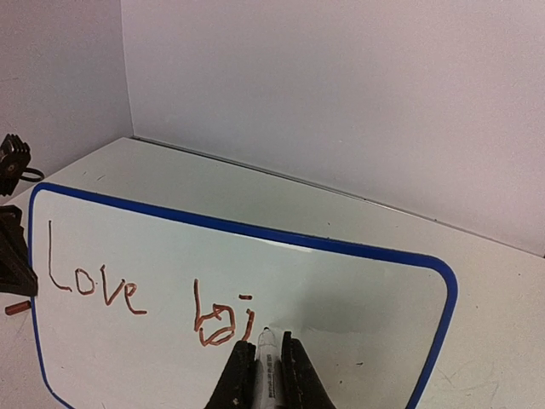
Question: Which of the spot at pixel (82,240) or the spot at pixel (27,105) is the shorter distance from the camera?
Answer: The spot at pixel (82,240) sits closer.

Question: Distance of the spot at pixel (261,114) from the lens? (Unit: cm)
Answer: Approximately 61.2 cm.

Question: depth of the spot at pixel (425,66)
(Unit: cm)
Answer: The depth is 41.0 cm.

Question: What's the depth to the spot at pixel (280,323)? (Unit: cm)
Answer: The camera is 14.0 cm from the spot at pixel (280,323).

Question: What's the distance from my viewpoint to the spot at pixel (502,259)? (Unit: cm)
Answer: I'd estimate 40.3 cm.

Question: From this vantage point, how far off is the spot at pixel (43,223)? (Unit: cm)
Answer: Roughly 17.9 cm from the viewpoint.

